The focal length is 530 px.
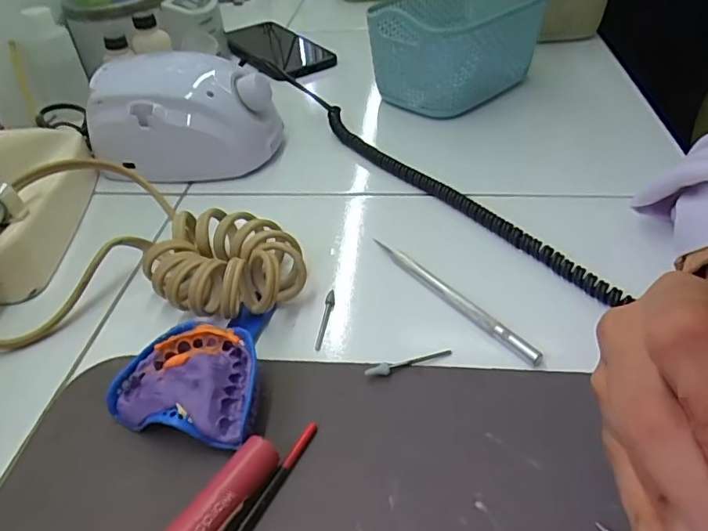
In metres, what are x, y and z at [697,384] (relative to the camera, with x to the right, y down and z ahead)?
(0.077, 0.027, 0.120)

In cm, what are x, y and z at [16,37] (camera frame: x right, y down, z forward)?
(-30.9, -20.8, 48.8)

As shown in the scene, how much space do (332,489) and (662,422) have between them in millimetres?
146

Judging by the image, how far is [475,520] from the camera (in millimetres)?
218

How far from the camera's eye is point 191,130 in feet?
1.34

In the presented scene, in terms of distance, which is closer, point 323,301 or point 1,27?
point 323,301

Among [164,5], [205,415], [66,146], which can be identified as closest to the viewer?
[205,415]

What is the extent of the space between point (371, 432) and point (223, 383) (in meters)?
0.07

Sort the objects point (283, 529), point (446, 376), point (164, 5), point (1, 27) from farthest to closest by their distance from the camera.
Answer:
1. point (164, 5)
2. point (1, 27)
3. point (446, 376)
4. point (283, 529)

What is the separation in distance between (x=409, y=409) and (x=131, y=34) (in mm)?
460

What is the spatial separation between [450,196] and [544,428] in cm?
18.9

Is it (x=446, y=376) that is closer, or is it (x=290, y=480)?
(x=290, y=480)

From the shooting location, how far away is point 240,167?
0.43 metres

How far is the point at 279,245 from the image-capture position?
0.31m

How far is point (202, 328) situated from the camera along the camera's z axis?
0.916ft

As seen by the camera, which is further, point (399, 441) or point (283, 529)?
point (399, 441)

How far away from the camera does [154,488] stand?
0.770 feet

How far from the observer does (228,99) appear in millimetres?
416

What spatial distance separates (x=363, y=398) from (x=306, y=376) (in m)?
0.03

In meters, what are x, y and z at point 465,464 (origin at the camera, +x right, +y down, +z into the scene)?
(0.050, 0.088, 0.236)

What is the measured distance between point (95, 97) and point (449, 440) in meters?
0.36

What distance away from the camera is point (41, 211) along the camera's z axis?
343 mm

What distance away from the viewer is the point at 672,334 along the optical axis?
12.2cm
